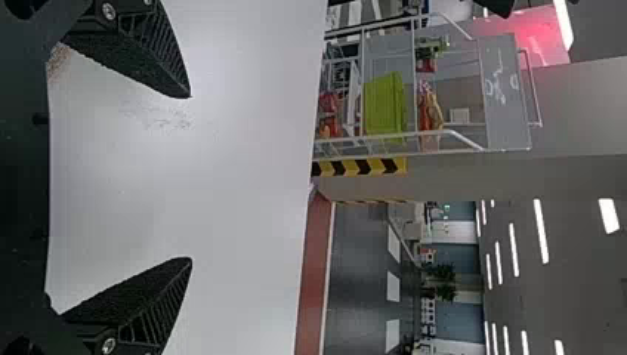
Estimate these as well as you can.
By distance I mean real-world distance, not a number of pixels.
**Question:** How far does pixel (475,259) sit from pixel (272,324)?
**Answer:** 33.0 feet

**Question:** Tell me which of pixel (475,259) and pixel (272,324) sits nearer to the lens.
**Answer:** pixel (272,324)

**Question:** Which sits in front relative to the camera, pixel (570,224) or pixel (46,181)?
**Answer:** pixel (46,181)

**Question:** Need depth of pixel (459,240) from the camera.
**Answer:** 29.3 feet

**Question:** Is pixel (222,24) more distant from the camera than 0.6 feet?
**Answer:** yes

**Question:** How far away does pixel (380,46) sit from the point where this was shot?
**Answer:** 7.0 feet

